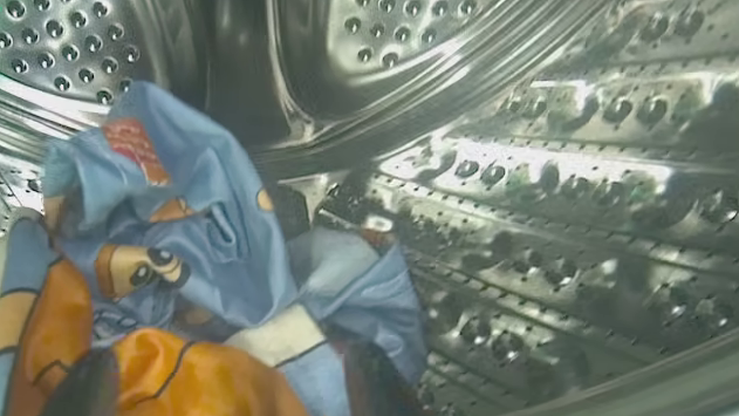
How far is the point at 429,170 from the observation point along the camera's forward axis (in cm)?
38.0

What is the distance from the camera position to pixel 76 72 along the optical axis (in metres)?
0.34

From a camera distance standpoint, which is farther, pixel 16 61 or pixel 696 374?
pixel 16 61

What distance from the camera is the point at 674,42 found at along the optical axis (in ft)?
1.05

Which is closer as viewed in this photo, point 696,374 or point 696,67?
point 696,374

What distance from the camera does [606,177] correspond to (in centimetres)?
31.0

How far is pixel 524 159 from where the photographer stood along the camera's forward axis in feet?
1.14

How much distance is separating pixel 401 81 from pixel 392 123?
0.03 m

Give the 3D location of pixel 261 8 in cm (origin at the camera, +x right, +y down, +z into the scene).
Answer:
(-6.3, -11.4, 34.4)

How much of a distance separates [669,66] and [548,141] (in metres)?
0.06

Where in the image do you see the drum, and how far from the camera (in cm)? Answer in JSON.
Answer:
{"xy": [611, 176], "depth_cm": 30.9}

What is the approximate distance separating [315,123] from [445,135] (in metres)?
0.08

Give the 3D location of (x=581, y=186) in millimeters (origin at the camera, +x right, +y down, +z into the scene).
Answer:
(102, -9, 316)

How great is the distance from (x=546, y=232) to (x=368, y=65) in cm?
15.9

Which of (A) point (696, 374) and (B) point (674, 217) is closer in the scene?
(A) point (696, 374)

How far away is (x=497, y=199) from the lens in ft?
1.12

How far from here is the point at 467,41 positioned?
0.39 metres

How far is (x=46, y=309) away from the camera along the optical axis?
114mm
